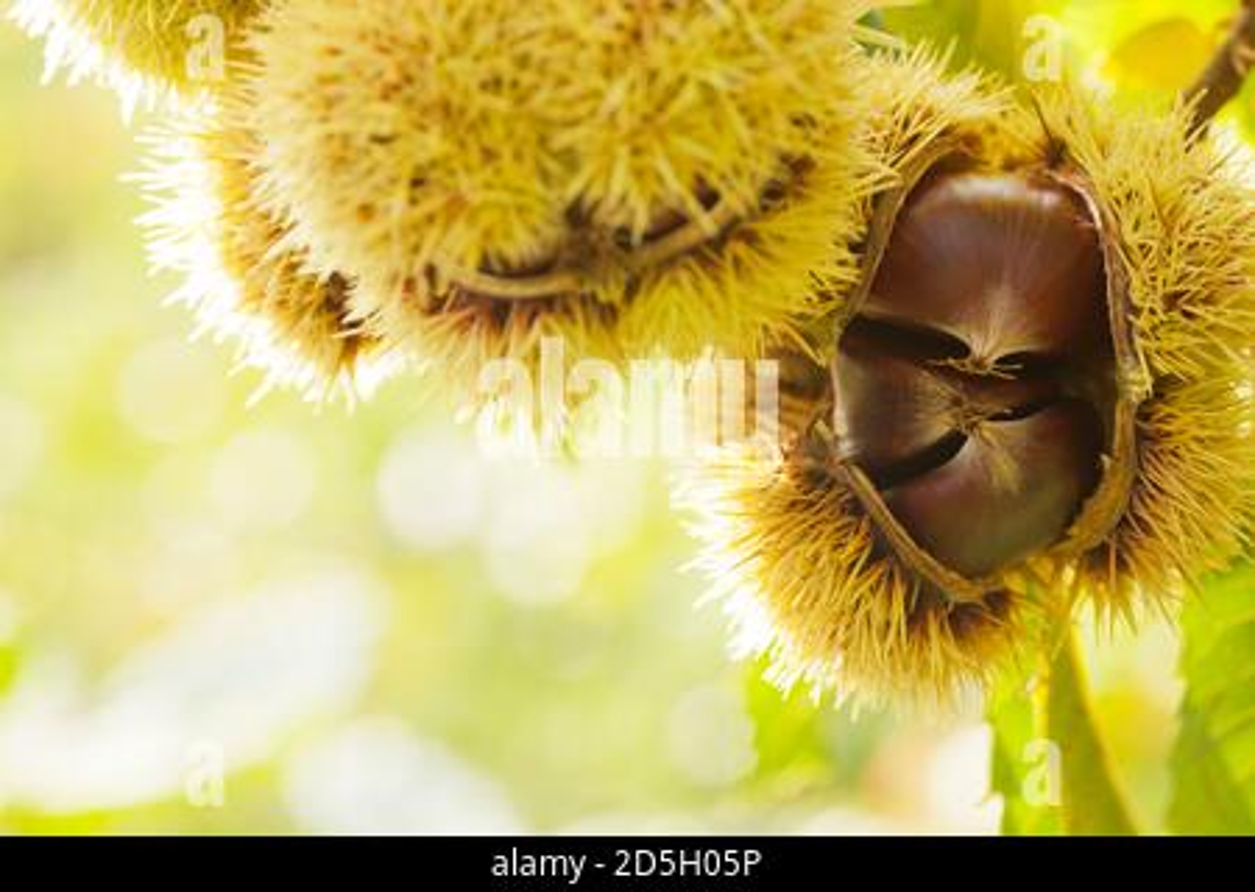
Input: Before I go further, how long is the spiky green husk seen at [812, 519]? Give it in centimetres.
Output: 7.5 centimetres
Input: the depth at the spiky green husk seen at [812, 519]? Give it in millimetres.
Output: 318 millimetres
